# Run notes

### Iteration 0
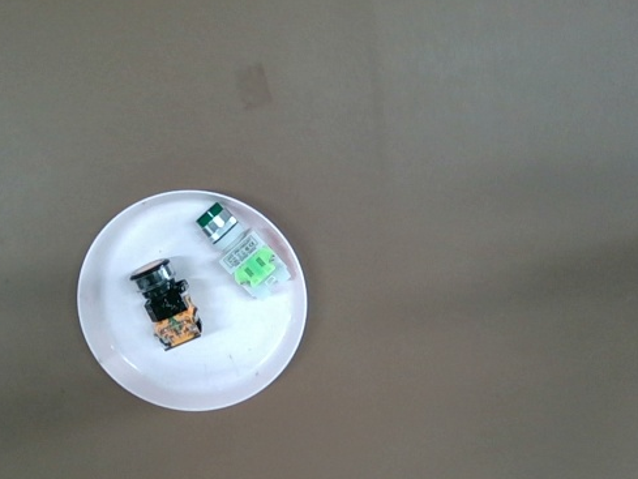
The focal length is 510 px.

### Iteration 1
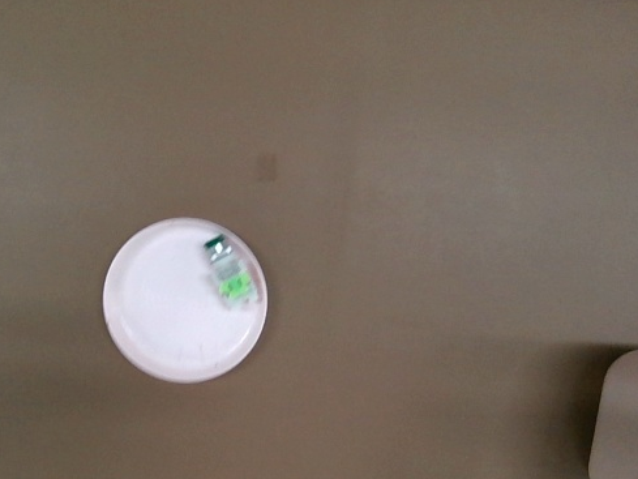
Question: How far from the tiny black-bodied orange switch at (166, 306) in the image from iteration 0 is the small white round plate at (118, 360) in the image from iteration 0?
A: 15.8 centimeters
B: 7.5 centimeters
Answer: B

